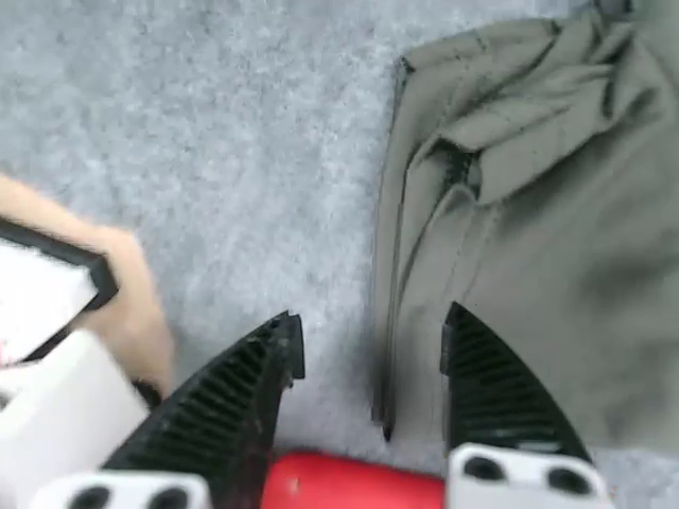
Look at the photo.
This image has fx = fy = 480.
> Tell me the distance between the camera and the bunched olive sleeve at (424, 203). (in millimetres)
about 134 millimeters
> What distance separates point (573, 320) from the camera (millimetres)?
about 149 millimeters
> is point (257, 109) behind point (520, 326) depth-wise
no
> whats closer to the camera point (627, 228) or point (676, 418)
point (627, 228)
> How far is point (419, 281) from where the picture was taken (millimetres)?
about 145 millimeters
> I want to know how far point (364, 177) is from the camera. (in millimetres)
about 132 millimeters
